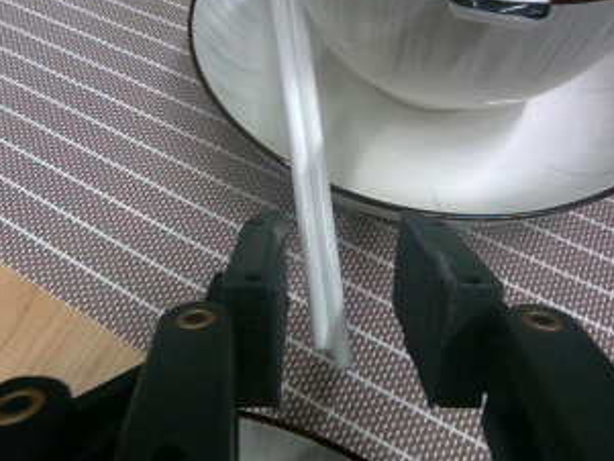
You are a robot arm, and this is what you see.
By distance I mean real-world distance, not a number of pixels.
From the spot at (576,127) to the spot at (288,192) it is 11 centimeters.
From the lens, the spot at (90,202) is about 16 centimeters away.
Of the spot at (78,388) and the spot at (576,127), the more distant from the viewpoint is the spot at (576,127).
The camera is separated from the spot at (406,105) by 17 centimeters.
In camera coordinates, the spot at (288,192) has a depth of 16 centimeters.
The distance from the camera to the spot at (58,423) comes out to 5 centimeters.
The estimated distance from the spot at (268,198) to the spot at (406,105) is 7 centimeters.
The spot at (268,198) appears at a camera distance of 16 centimeters.
